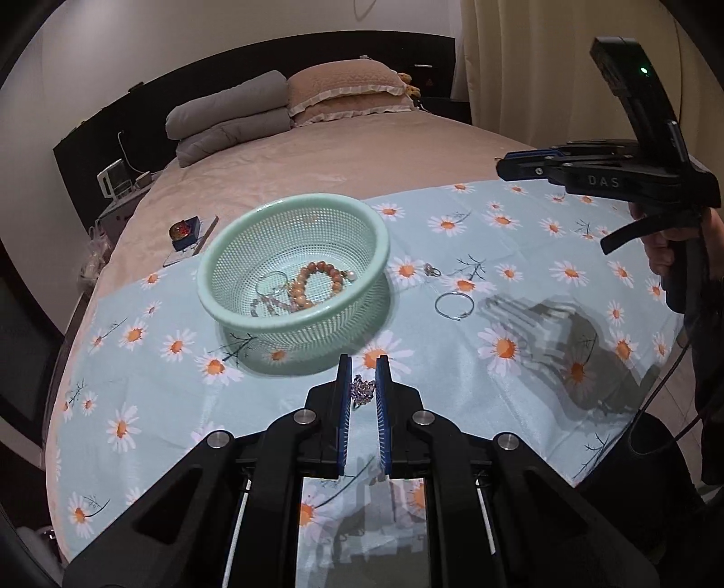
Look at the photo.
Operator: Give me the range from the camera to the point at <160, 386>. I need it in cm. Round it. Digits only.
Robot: 25
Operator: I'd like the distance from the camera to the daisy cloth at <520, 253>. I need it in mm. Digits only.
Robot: 361
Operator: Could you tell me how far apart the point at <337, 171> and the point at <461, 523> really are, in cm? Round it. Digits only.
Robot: 68
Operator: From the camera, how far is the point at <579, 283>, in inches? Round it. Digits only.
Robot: 12
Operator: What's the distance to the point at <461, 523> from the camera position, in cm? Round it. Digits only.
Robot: 4
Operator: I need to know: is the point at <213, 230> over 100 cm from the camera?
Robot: No.
